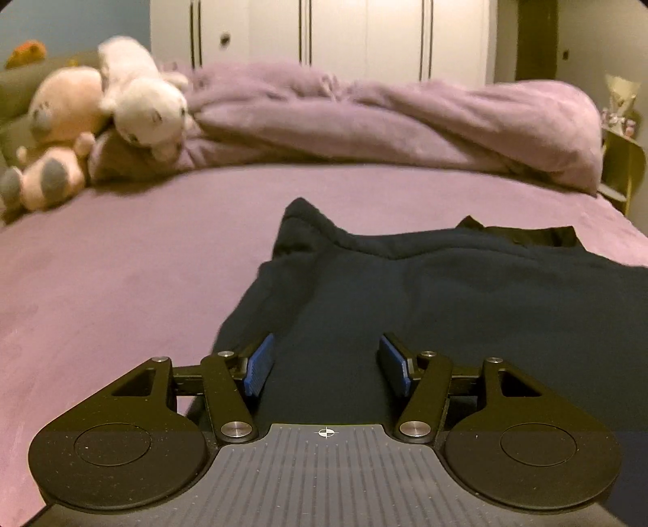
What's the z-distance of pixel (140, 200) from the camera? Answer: Around 478 mm.
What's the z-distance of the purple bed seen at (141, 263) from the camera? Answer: Around 319 mm.
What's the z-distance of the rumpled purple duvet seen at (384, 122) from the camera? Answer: Around 525 mm.
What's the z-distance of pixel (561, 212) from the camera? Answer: Around 414 mm.
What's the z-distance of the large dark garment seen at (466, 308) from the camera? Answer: Around 178 mm.
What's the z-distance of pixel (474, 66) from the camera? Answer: Around 1505 mm.
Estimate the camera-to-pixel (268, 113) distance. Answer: Around 533 mm.
